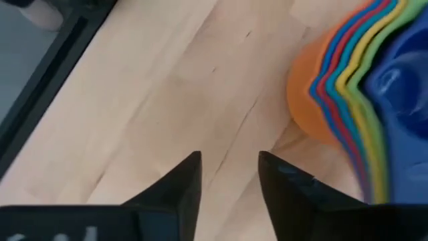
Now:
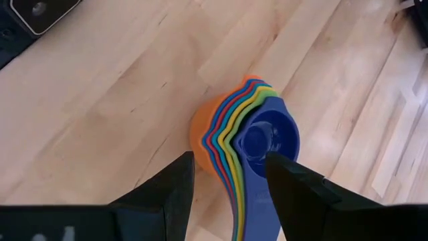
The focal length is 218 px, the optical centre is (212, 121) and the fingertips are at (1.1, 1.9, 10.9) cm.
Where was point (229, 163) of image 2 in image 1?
[356, 119]
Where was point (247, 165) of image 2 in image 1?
[392, 119]
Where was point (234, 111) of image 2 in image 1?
[361, 38]
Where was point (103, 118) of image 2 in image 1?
[183, 82]
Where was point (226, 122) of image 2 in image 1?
[348, 56]
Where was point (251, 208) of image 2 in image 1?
[400, 187]
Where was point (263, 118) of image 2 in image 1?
[417, 44]
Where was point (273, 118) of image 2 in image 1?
out of view
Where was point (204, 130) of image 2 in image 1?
[312, 77]
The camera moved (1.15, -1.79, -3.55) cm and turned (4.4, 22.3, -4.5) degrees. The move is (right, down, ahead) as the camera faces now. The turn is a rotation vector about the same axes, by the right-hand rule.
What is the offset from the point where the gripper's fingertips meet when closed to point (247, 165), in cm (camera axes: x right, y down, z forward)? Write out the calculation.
Same point in image 1: (392, 119)
Lens distortion: small
With the camera's turn undone = (392, 119) rotated by (-4.4, -22.3, 4.5) degrees = (279, 143)
Shift in x = 279 − 247 = 32 px
Pixels from centre = 279 − 212 = 67 px
Depth = (focal length × move right − pixels from centre × move ahead) ÷ shift = (218 × 1.15 − 67 × (-3.55)) ÷ 32 = (250.7 − (-237.85)) ÷ 32 = 488.55 ÷ 32 = 15.3 cm
Right of the camera = (x − centre x) × depth ÷ focal length = (247 − 212) × 15.3 ÷ 218 = 2.5 cm
Down from the camera = (y − centre y) × depth ÷ focal length = (165 − 121) × 15.3 ÷ 218 = 3.1 cm
From the fingertips = (right, down, depth) − fingertips = (2.5, 3.1, 15.3) − (1.1, 1.9, 10.9) = (1.4, 1.2, 4.4) cm
Between the fingers? no
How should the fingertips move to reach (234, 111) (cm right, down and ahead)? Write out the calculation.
Same point in image 1: (361, 38)
Lens distortion: small
With the camera's turn undone = (361, 38) rotated by (-4.4, -22.3, 4.5) degrees = (261, 75)
Shift in y = 75 − 111 = -36 px
Pixels from centre = 75 − 121 = -46 px
Depth = (focal length × move down − pixels from centre × move ahead) ÷ shift = (218 × (-1.79) − (-46) × (-3.55)) ÷ (-36) = (-390.22 − 163.3) ÷ (-36) = -553.52 ÷ (-36) = 15.4 cm
Right of the camera = (x − centre x) × depth ÷ focal length = (234 − 212) × 15.4 ÷ 218 = 1.6 cm
Down from the camera = (y − centre y) × depth ÷ focal length = (111 − 121) × 15.4 ÷ 218 = -0.7 cm
From the fingertips = (right, down, depth) − fingertips = (1.6, -0.7, 15.4) − (1.1, 1.9, 10.9) = (0.5, -2.6, 4.5) cm
Between the fingers? no
